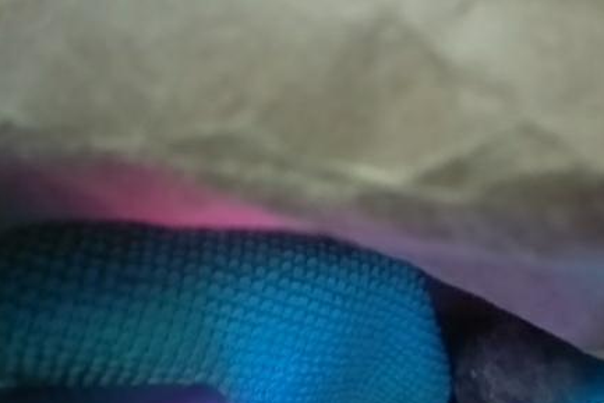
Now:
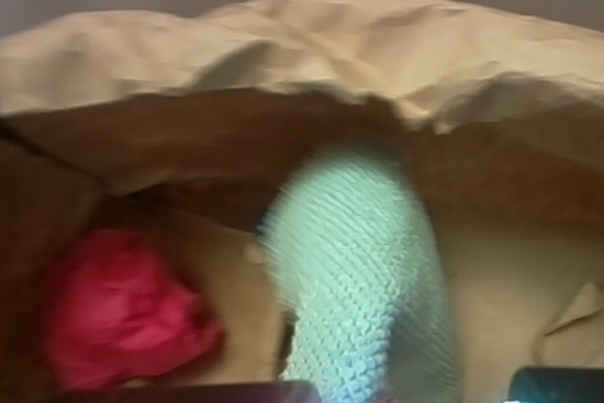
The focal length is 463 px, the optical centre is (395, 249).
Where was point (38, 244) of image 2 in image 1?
out of view
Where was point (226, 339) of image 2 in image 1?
out of view
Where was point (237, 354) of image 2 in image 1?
out of view
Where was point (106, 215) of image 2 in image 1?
out of view
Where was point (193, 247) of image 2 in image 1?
out of view
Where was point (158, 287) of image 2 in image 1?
out of view
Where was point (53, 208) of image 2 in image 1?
out of view
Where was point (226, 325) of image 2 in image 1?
out of view
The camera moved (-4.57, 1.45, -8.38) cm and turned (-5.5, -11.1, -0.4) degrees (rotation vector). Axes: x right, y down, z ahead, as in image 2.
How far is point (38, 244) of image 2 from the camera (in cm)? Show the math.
Match in image 1: out of view, so can't triangulate
Estimated depth: about 16.8 cm
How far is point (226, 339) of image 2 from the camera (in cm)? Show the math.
Match in image 1: out of view, so can't triangulate
Estimated depth: about 19.1 cm
